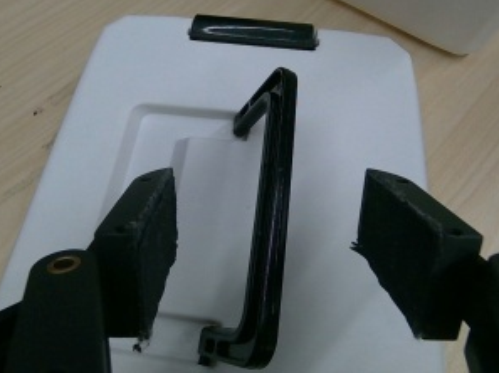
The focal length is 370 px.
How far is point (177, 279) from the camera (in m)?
0.150
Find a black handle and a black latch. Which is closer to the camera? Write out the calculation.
Black handle: pixel (267, 222), depth: about 11.1 cm
Black latch: pixel (254, 31), depth: about 19.8 cm
Compare the depths: 11.1 < 19.8
Answer: black handle
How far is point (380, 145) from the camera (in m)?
0.173
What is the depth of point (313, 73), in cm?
19.0
